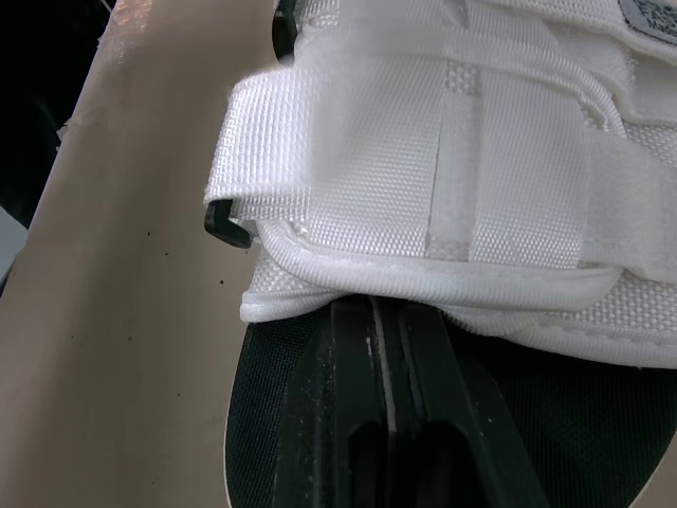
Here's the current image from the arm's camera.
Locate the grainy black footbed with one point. (593,433)
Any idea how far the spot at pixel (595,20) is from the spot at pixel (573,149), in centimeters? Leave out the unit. 3.3
